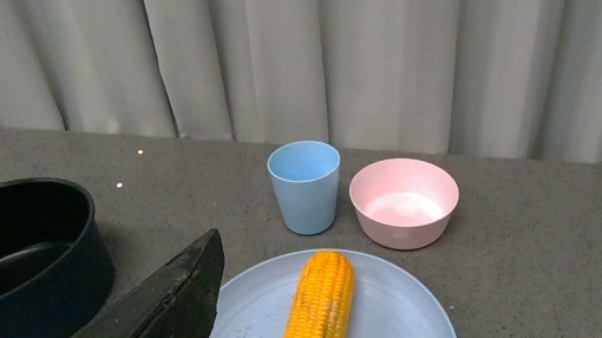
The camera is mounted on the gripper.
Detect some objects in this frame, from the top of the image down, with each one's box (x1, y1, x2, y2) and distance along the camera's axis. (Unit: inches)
- blue cup: [268, 141, 340, 235], 21.2 in
- pink bowl: [349, 158, 459, 249], 21.9 in

